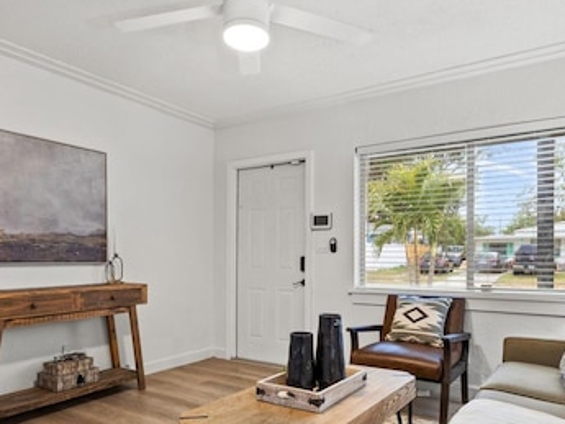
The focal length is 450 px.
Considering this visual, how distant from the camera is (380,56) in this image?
3312 mm

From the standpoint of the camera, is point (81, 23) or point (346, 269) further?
point (346, 269)

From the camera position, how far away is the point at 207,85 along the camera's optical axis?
3.97m

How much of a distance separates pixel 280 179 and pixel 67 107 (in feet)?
6.28

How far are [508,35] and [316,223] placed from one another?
81.3 inches

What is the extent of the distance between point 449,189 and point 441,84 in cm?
83

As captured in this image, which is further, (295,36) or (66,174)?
(66,174)

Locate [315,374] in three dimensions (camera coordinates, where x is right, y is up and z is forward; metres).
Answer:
(0.14, -0.70, 1.87)

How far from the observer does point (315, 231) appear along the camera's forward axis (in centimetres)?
419

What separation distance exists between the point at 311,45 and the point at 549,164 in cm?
187

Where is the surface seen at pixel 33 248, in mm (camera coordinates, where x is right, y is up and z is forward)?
(-1796, -276, 3354)

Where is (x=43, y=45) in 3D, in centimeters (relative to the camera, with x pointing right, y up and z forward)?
(-161, 111, 330)

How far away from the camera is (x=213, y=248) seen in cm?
488

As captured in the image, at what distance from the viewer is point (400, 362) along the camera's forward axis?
2664 mm

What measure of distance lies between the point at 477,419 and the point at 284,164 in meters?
3.27

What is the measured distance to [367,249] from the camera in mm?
3954

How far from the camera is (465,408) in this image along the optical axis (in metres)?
1.78

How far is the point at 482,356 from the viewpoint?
10.6 feet

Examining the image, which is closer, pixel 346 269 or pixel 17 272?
pixel 17 272

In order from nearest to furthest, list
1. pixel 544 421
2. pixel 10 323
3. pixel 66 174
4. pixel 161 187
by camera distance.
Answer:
pixel 544 421 < pixel 10 323 < pixel 66 174 < pixel 161 187

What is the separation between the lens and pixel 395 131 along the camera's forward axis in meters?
3.86

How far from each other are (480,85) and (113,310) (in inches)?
129

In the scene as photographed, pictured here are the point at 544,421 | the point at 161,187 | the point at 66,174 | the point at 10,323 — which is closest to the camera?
the point at 544,421
